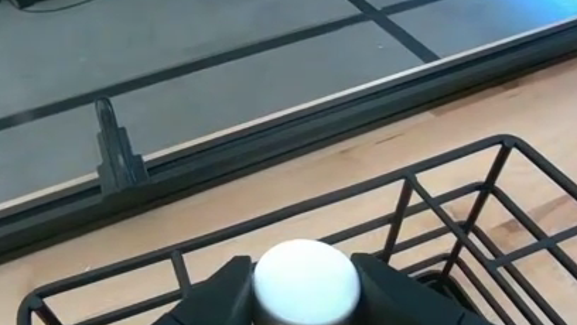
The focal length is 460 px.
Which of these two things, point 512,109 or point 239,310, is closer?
point 239,310

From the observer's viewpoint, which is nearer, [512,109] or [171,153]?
[171,153]

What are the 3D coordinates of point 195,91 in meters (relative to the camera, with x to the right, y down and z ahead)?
(-0.369, -0.280, 1.812)

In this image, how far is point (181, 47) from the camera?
204.4 centimetres

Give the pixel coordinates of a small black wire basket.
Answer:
[487, 229]

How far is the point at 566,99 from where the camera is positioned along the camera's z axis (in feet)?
1.07

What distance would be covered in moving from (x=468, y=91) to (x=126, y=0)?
94.12 inches

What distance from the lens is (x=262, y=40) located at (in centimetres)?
207.2

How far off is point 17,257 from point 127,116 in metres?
1.56

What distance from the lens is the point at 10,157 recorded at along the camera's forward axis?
155.5 cm

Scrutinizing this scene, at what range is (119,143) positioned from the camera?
0.25m

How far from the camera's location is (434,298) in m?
0.08

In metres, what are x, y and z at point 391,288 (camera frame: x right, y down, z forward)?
(0.019, 0.023, 0.084)

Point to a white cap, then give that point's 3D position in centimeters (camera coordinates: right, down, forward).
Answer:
(304, 318), at (0.3, 3.0, 8.7)

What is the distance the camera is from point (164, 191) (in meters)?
0.25

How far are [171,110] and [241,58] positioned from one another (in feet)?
1.38

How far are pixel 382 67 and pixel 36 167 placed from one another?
1367 millimetres

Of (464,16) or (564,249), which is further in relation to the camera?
(464,16)

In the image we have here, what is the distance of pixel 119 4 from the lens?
2.33 metres
